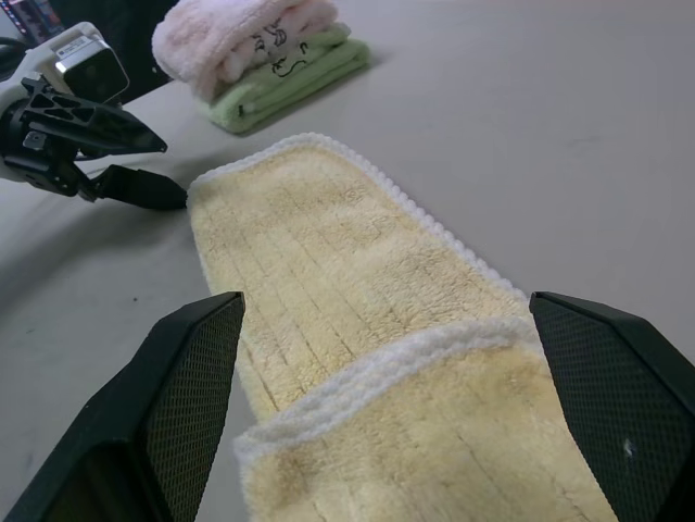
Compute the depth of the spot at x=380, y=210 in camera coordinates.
About 24cm.
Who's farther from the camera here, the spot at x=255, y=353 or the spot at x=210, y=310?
It's the spot at x=255, y=353.
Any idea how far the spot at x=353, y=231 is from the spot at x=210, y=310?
16cm or so.
